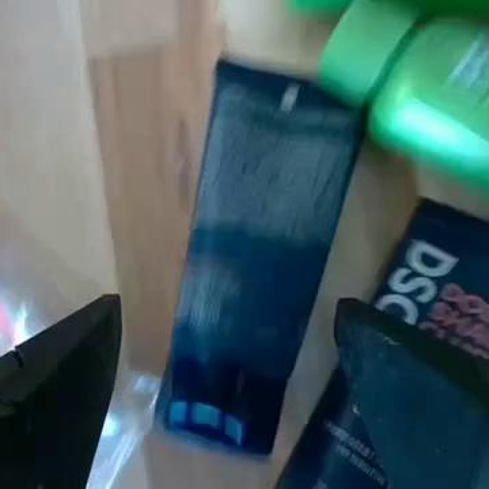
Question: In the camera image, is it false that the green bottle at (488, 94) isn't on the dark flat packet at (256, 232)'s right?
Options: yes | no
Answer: yes

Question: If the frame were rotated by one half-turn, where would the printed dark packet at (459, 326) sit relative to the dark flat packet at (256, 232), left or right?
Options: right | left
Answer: left

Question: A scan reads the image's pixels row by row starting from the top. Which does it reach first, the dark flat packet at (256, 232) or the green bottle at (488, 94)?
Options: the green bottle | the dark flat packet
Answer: the green bottle

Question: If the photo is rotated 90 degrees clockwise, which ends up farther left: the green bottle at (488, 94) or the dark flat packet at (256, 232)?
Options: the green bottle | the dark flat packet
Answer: the dark flat packet

